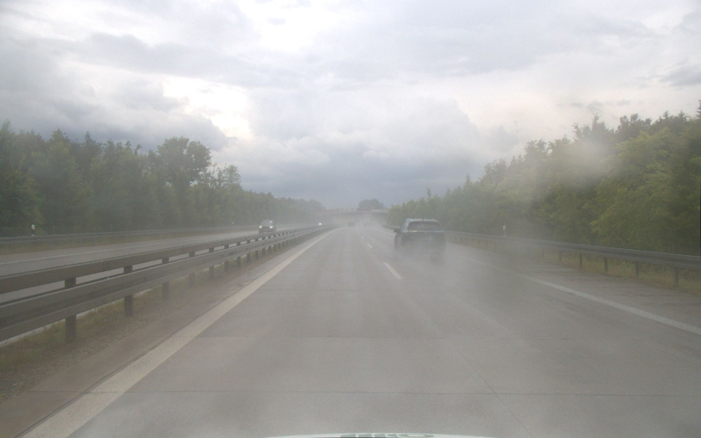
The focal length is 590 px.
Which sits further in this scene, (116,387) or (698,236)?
(698,236)

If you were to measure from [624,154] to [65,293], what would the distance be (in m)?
20.8

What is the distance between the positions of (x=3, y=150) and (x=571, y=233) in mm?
30308

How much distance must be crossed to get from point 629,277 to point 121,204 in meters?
41.9

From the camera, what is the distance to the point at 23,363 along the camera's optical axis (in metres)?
6.31

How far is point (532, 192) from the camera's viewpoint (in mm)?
35530

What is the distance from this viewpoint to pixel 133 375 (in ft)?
19.0

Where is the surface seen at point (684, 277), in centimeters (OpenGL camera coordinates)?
(914, -166, -1643)

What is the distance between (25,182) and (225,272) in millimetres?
23742

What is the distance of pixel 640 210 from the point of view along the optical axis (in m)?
21.8

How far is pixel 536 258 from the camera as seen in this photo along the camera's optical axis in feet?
79.7

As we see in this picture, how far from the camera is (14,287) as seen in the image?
6.00 meters

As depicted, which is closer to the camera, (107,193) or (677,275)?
(677,275)

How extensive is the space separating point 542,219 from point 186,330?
91.6 feet

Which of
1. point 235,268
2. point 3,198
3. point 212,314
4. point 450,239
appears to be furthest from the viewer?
point 3,198

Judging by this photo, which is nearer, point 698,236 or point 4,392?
point 4,392

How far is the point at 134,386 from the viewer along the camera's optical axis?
17.7ft

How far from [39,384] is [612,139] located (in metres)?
27.2

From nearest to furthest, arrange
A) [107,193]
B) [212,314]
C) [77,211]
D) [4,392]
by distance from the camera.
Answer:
[4,392] → [212,314] → [77,211] → [107,193]

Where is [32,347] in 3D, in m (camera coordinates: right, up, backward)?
(-4.23, -1.65, -7.71)

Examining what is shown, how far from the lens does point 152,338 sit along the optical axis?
762cm

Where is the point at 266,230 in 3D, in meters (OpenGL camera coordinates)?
(-11.18, -1.76, -73.66)

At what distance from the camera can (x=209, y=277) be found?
1610 cm
